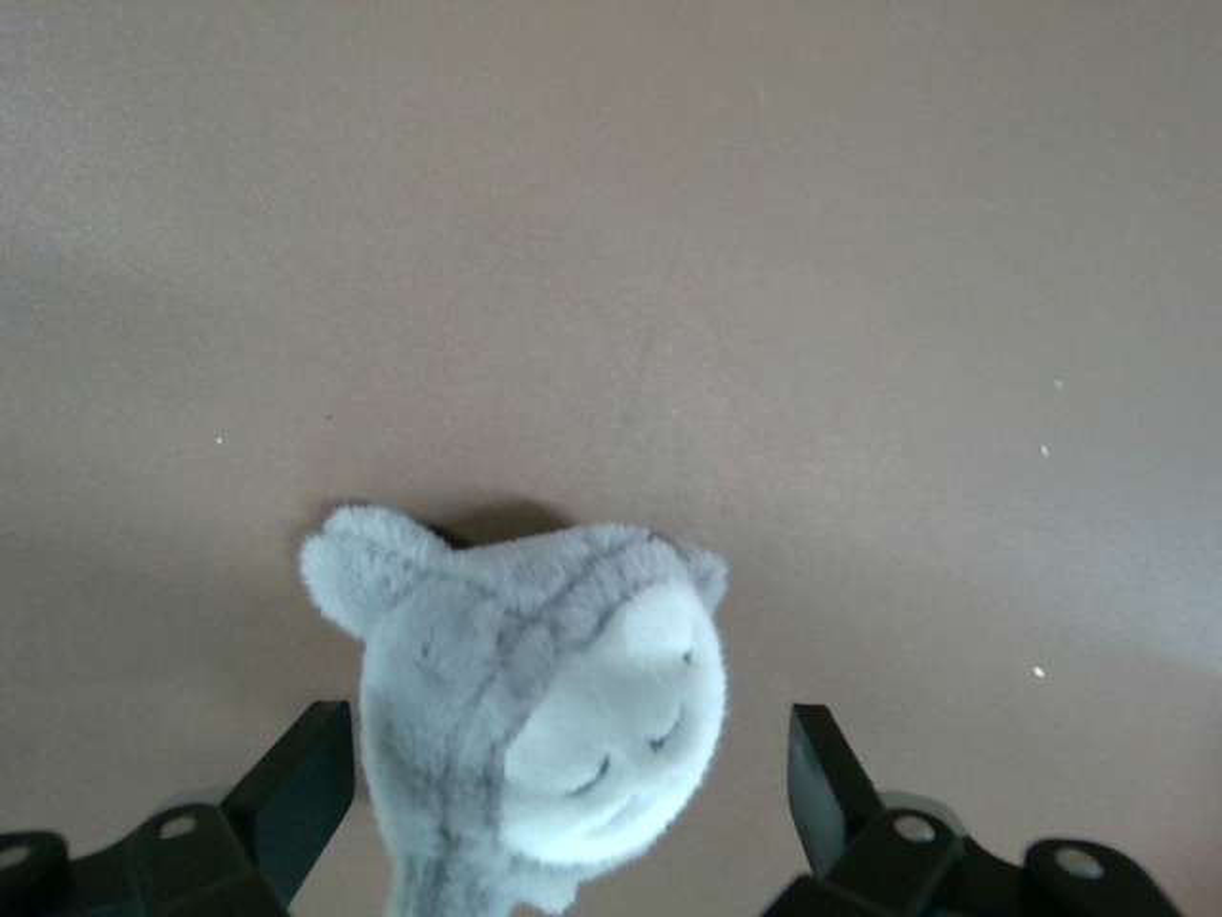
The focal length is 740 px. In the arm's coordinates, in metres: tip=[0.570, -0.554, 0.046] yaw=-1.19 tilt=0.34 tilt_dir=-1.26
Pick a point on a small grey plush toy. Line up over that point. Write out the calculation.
Small grey plush toy: pixel (545, 673)
Going straight down, the gripper lands at: (570, 746)
Gap right in the picture ≈ -0.007 m
Gap up in the picture ≈ 0.020 m
Picture right, in the arm's axes = (cos(yaw), sin(yaw)) = (cos(-1.19), sin(-1.19)) = (0.372, -0.928)
Picture up, in the arm's axes = (-sin(yaw), cos(yaw)) = (0.928, 0.372)
Move = gap right × picture right + gap up × picture up = -0.007 × (0.372, -0.928) + 0.020 × (0.928, 0.372) = (0.016, 0.014) m
New position = tip + move = (0.570, -0.554) + (0.016, 0.014) = (0.586, -0.540) m
Length of the move = √(0.016² + 0.014²) = 0.021 m
Already lined up (within 0.02 m)? 0.021 ≥ 0.02, so no
